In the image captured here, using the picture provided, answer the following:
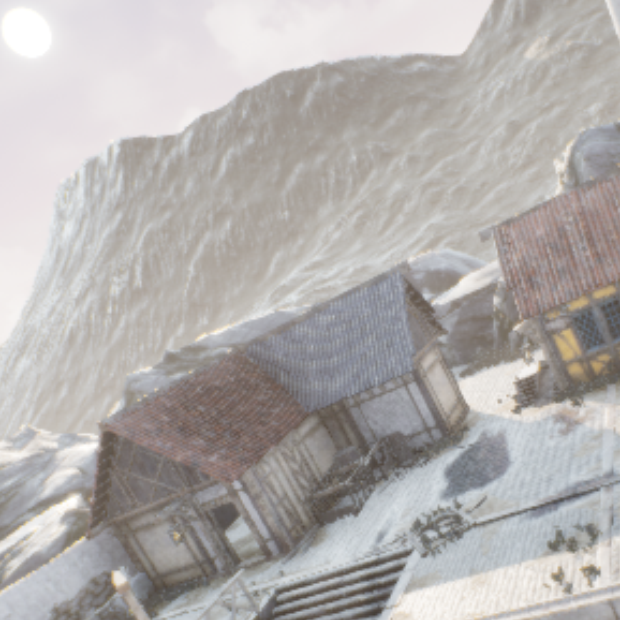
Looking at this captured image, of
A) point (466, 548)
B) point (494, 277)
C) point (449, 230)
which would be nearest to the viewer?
point (466, 548)

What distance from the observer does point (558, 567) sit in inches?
452

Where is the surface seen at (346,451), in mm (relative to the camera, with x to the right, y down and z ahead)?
(1332, 5012, 23626)

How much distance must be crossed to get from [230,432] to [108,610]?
672 cm

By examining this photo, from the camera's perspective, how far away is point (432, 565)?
1472 cm

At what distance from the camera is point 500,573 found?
1279cm

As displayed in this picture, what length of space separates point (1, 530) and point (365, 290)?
2058 cm

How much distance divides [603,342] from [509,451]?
4.80 meters

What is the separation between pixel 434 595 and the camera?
13.4 meters

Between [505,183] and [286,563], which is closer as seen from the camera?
[286,563]

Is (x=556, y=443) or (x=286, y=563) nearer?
(x=556, y=443)

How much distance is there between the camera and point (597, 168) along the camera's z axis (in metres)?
27.5

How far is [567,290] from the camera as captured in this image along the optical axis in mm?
20439

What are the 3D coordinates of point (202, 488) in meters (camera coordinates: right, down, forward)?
(-3.16, 5.45, 20.82)

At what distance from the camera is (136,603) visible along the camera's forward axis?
1454 cm

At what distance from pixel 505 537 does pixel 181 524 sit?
1124 centimetres

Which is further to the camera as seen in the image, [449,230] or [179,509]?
[449,230]

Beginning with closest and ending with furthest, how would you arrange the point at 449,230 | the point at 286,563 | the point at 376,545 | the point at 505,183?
1. the point at 376,545
2. the point at 286,563
3. the point at 449,230
4. the point at 505,183

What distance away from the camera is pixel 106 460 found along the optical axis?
2131cm

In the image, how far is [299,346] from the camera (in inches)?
1005

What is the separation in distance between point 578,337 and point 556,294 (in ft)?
5.10

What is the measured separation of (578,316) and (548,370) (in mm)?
2619

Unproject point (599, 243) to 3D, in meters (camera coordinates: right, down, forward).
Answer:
(8.96, -2.02, 20.59)
